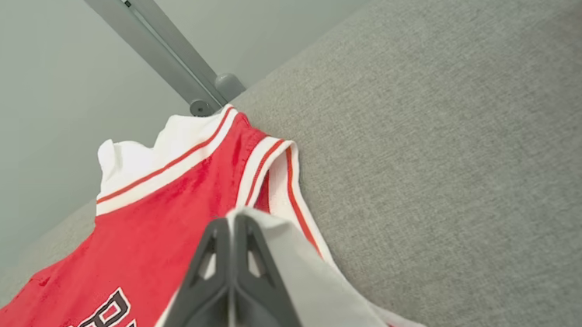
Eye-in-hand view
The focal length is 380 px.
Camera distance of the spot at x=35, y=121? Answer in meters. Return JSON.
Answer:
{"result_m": 0.553}
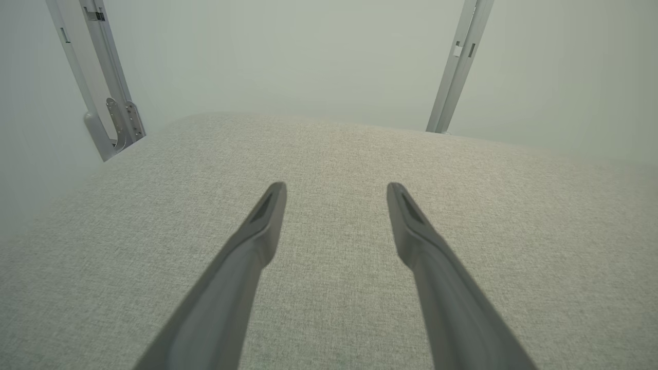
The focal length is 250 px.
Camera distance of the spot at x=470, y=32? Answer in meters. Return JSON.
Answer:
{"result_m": 0.600}
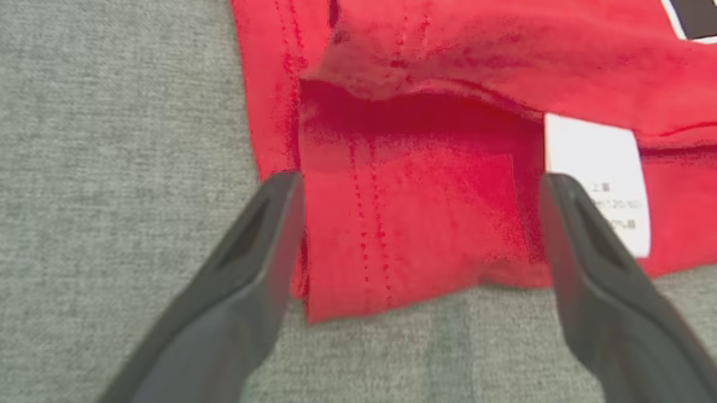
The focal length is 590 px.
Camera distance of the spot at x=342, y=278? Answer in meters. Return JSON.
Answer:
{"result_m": 0.132}
